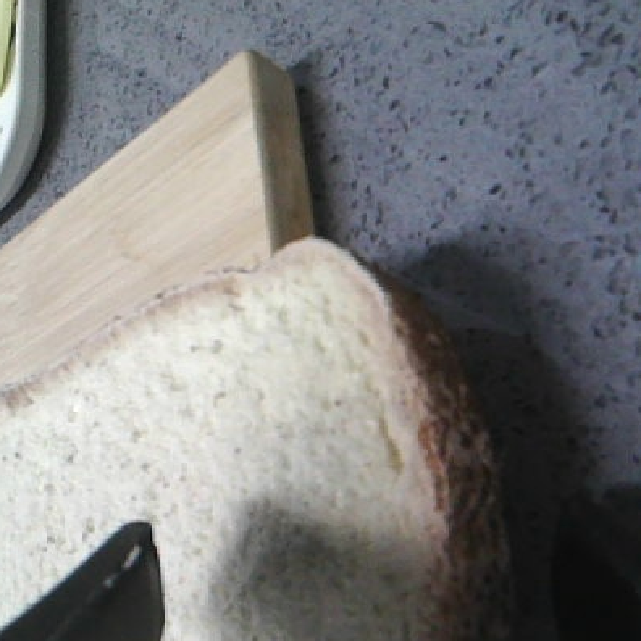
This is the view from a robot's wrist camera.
To keep away from the wooden cutting board near (204, 194), should the gripper head left or head right?
(A) right
(B) left
Answer: (A)
If the gripper wants to line up with the bread near (276, 414), which way should it move laterally?
(A) right
(B) left
Answer: (B)
If the robot picked up the wooden cutting board near (204, 194) and set it down at the bread near (276, 414), would the object move farther from the camera or closer to the camera?
(A) farther
(B) closer
Answer: (B)
